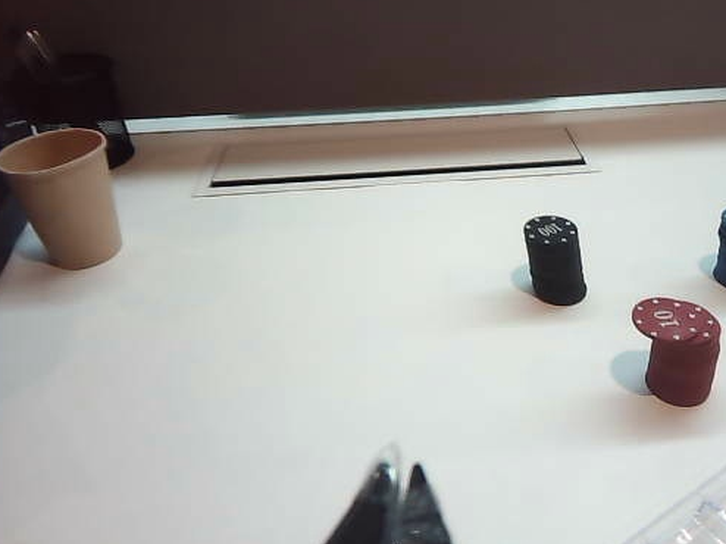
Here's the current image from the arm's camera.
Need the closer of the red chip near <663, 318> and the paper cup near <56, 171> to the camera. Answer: The nearer one is the red chip.
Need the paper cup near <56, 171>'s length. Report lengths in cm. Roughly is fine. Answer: around 11 cm
